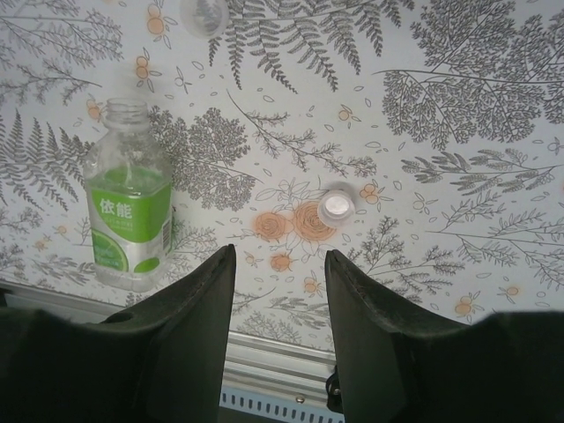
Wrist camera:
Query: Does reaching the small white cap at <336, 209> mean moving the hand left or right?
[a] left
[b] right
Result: b
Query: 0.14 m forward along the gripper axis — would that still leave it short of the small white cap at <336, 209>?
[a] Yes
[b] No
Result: b
